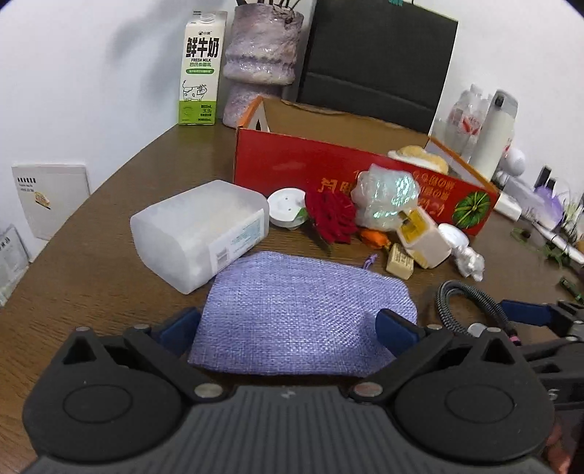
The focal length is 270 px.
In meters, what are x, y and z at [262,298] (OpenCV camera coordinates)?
(-0.015, 0.030, 0.150)

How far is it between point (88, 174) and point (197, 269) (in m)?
0.76

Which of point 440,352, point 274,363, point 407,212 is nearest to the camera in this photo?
point 440,352

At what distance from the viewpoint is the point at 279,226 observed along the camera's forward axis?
23.7cm

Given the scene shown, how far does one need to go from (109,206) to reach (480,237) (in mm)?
461

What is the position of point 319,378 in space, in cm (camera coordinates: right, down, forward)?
(1.7, 7.4, 13.7)

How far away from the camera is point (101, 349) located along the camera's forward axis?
68 millimetres

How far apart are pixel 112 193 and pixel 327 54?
39.7 cm

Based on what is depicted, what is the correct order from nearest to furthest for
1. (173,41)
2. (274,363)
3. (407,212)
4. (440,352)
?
(440,352) → (274,363) → (407,212) → (173,41)

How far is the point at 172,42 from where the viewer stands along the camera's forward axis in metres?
0.44

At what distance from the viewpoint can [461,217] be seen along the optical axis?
0.965ft

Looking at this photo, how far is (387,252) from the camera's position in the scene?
244 mm

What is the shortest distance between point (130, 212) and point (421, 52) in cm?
52.1

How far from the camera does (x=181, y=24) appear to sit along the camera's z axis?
41.3cm

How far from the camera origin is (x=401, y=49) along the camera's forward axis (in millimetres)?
365

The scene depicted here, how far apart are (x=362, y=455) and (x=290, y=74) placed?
0.51 m

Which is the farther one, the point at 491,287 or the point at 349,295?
the point at 491,287

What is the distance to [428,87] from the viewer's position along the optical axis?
39.6cm

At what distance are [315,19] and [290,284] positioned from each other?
0.46m

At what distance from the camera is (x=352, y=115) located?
43.3cm

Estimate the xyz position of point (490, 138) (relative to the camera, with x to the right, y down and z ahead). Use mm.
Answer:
(416, -220, 421)

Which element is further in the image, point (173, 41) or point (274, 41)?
point (173, 41)
